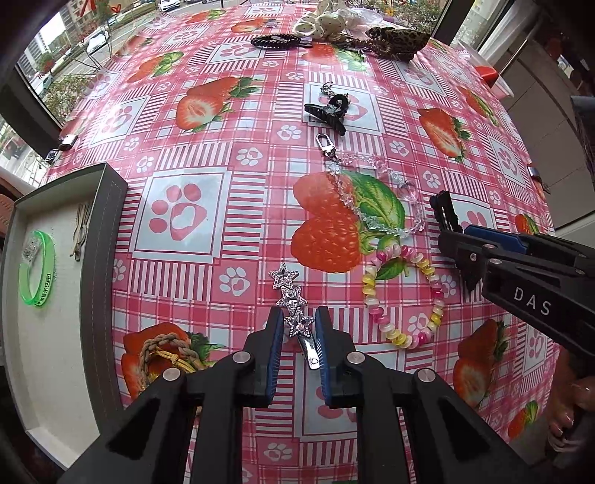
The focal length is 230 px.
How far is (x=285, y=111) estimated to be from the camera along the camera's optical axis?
179mm

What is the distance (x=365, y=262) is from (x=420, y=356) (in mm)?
83

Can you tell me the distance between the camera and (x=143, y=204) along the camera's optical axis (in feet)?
0.49

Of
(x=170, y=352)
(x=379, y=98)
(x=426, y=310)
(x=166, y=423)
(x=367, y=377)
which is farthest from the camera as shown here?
(x=379, y=98)

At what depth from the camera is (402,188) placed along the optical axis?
16.9cm

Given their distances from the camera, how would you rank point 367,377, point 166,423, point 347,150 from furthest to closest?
1. point 347,150
2. point 367,377
3. point 166,423

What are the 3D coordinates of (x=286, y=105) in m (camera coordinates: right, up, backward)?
(-0.013, 0.138, -0.181)

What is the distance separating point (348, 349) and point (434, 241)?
12.5 cm

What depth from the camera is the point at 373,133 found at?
7.13 inches

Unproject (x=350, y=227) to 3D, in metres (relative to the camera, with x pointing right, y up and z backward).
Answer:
(0.035, 0.019, -0.157)

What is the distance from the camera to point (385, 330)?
5.25 inches

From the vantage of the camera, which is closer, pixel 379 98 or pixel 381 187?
pixel 381 187

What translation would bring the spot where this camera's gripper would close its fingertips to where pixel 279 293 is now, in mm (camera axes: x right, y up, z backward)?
(-12, 10, -12)

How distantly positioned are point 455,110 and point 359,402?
34.6 centimetres

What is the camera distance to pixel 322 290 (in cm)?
14.5

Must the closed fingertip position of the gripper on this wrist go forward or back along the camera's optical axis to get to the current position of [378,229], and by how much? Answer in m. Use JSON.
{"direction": "forward", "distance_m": 0.027}

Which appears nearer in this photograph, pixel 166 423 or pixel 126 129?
pixel 166 423

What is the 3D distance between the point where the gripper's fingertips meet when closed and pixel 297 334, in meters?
0.01

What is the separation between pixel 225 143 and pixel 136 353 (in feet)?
0.58

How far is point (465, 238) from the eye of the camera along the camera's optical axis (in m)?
0.12

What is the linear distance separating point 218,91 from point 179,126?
5.8 cm

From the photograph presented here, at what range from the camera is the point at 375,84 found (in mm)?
204

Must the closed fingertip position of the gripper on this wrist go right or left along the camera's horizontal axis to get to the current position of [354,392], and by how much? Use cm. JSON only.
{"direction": "right", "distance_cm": 1.9}

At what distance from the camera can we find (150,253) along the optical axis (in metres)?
0.14

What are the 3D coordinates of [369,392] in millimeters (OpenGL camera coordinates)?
(22, -44, -62)

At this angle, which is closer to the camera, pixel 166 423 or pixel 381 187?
pixel 166 423
